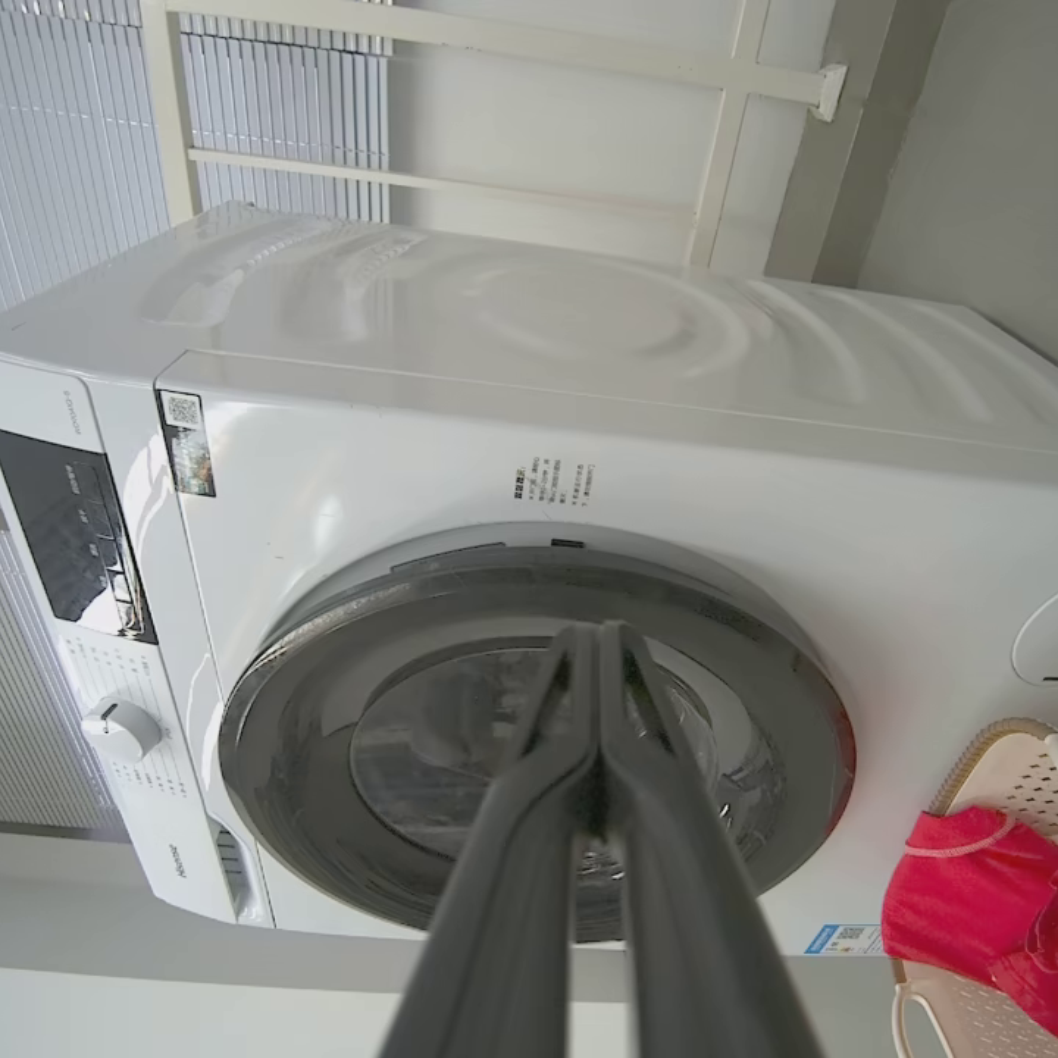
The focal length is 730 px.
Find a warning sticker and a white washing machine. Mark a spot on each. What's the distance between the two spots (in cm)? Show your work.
Warning sticker: at (553, 482), depth ≈ 42.7 cm
White washing machine: at (376, 445), depth ≈ 41.3 cm
Difference across the image ≈ 10.2 cm
Depth difference = 42.7 − 41.3 = 1.4 cm
Total distance = √(difference across the image² + depth difference²) = √(10.2² + 1.4²) = 10.3 cm
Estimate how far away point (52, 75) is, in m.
1.159
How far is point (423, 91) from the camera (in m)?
1.188
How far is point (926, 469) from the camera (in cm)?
42.8
